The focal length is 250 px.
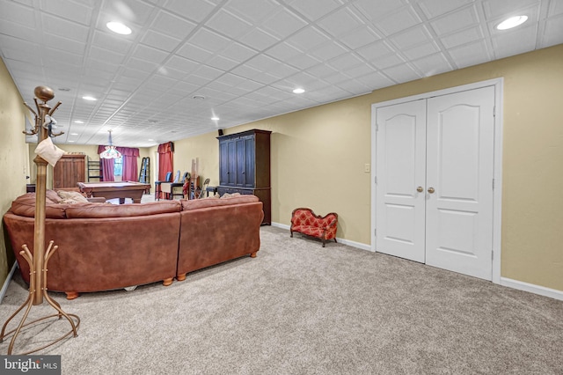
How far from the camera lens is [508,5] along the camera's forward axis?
1.88m

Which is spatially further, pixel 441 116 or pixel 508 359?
pixel 441 116

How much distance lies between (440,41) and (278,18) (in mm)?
1608

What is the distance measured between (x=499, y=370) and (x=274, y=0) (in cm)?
290

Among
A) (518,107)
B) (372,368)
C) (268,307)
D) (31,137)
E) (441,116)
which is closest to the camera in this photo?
(372,368)

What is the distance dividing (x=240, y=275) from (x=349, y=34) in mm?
2778

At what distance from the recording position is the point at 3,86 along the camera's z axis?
2754mm

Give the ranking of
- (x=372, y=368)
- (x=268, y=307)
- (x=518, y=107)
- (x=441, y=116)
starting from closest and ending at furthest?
(x=372, y=368) → (x=268, y=307) → (x=518, y=107) → (x=441, y=116)

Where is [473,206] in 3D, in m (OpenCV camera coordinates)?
(2.28, 0.22, 2.96)

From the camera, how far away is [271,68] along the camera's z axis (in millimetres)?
3037

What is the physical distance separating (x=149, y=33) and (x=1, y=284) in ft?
8.92

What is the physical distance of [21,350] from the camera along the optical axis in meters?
1.65

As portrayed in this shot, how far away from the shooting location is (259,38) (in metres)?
2.36

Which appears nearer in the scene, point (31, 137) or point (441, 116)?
point (441, 116)

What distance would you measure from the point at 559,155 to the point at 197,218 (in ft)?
12.4

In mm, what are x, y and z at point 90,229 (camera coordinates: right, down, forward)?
(-1775, 388, 2312)

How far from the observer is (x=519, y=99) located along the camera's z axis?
2654 millimetres

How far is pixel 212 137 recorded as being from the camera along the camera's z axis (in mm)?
7703

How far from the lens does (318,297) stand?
246 centimetres

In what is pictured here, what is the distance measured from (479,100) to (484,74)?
0.30m

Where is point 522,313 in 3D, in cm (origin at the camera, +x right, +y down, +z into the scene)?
(211, 110, 218)

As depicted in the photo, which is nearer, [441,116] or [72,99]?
[441,116]

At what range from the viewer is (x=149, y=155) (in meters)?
12.3
